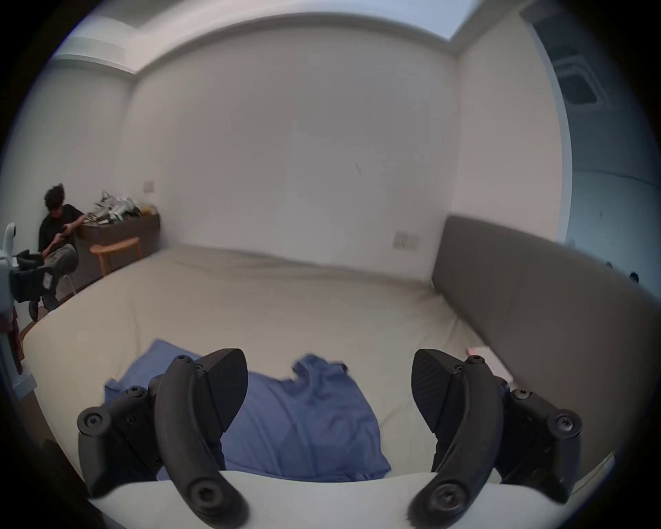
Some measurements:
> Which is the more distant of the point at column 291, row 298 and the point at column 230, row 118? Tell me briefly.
The point at column 230, row 118, it's more distant.
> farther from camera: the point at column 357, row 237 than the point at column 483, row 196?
Yes.
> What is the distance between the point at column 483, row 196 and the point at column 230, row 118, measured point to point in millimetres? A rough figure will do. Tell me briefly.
About 1698 mm, straight-line.
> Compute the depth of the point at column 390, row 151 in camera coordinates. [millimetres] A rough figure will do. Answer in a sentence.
The camera is 1073 mm from the point at column 390, row 151.
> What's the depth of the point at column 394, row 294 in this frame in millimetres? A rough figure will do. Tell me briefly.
Roughly 1043 mm from the viewpoint.
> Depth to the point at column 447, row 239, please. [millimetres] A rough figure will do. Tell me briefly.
It's roughly 1124 mm from the lens.
